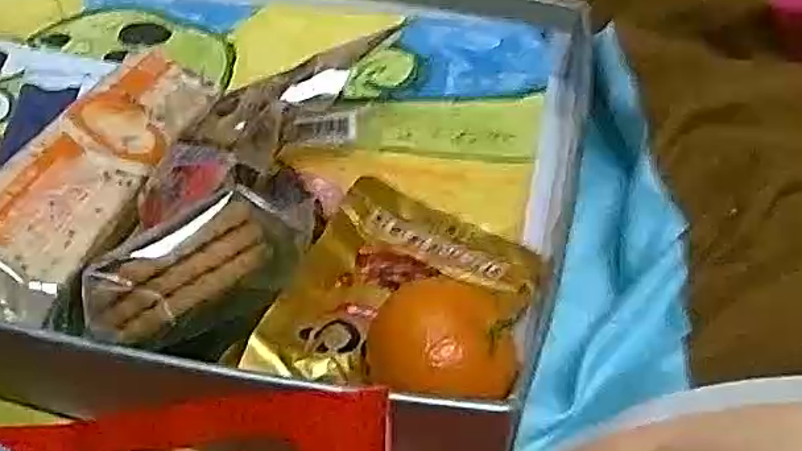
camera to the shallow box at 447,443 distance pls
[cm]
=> 21.0 centimeters.
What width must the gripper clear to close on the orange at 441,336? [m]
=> 0.033 meters.
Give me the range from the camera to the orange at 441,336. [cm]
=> 21.3 centimeters.
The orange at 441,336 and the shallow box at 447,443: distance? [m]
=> 0.024 meters.
